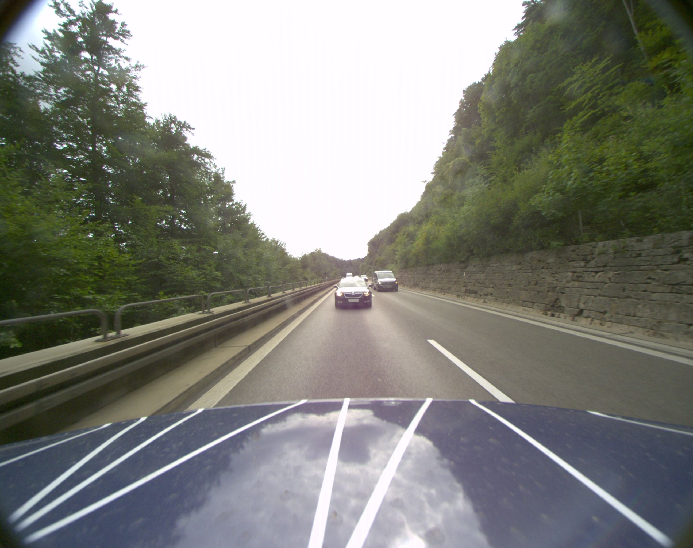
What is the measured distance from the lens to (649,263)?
5.61m

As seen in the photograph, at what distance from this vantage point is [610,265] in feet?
21.0

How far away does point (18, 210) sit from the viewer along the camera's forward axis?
18.2 feet

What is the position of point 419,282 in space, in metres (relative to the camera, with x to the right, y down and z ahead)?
(6.80, 0.54, 23.10)

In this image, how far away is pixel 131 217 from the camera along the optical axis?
1250 cm

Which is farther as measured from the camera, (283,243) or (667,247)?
(283,243)

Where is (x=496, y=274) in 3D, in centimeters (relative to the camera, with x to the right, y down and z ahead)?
(688, -10, 1127)

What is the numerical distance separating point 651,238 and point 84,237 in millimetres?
17787

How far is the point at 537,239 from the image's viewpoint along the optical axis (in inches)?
359

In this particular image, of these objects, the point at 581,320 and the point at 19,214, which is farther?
the point at 581,320

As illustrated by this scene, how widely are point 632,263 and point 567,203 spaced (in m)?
4.31

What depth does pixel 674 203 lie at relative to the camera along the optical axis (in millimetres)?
5631

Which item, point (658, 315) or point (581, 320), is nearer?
point (658, 315)

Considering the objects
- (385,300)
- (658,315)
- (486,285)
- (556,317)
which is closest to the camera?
(658,315)

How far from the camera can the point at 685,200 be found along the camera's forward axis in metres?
5.28

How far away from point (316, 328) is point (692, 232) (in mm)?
9013

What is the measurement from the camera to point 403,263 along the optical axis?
104 feet

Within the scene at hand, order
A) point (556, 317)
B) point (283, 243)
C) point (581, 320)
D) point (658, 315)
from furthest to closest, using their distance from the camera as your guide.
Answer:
point (283, 243), point (556, 317), point (581, 320), point (658, 315)

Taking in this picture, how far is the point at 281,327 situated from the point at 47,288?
5907 millimetres

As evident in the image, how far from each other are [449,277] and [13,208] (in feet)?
59.6

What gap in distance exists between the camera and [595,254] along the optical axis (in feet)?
22.5

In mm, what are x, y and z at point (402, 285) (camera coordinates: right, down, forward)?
(6683, 1119, 29672)

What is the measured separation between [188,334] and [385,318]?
658cm
